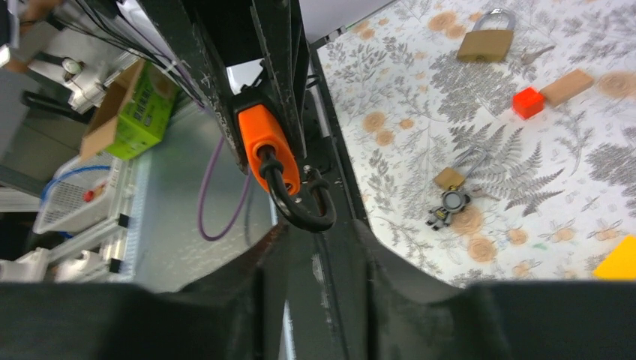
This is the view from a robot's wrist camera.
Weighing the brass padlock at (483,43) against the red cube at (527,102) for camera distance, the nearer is the red cube.
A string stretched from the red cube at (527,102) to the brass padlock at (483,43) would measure 13.5 cm.
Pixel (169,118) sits 85.0 cm from the camera.
